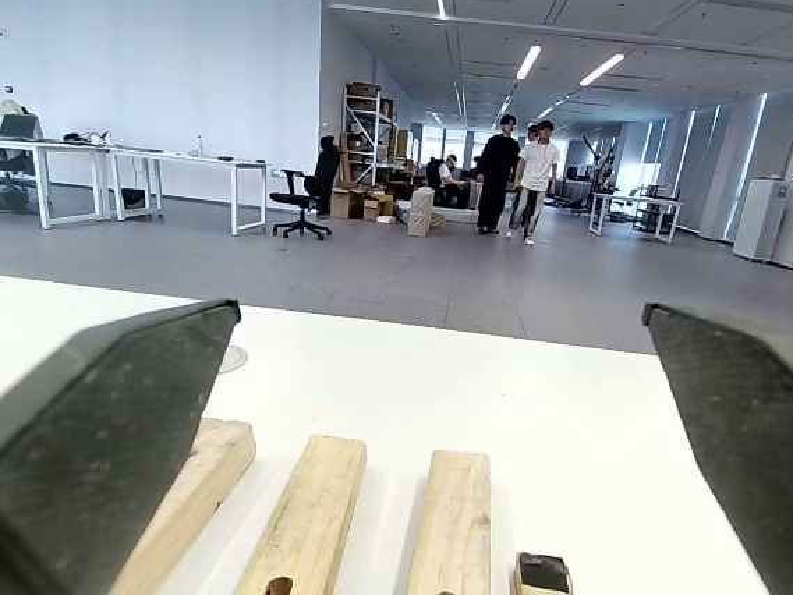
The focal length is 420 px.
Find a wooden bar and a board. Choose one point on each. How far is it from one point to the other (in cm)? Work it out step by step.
Wooden bar: pixel (450, 560), depth ≈ 19.1 cm
Board: pixel (225, 447), depth ≈ 22.9 cm
Gap in the image plane ≈ 12.7 cm
Depth gap = 22.9 - 19.1 = 3.8 cm
Total distance = sqrt(gap in the image plane^2 + depth gap^2) = sqrt(12.7^2 + 3.8^2) = 13.3 cm
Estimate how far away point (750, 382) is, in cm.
6.3
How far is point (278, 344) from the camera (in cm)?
41.0
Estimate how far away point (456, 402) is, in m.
0.344
